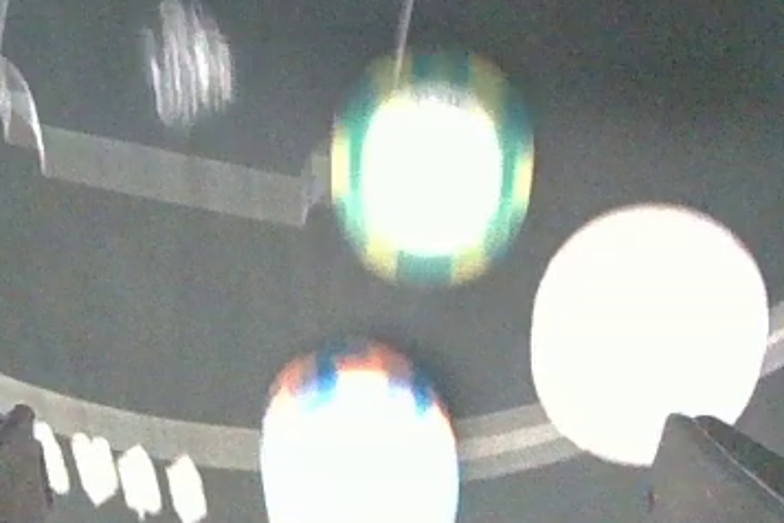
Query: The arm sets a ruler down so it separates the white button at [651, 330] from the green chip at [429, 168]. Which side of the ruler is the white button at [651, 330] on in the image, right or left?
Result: right
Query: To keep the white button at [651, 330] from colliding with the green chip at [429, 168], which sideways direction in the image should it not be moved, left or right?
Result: left
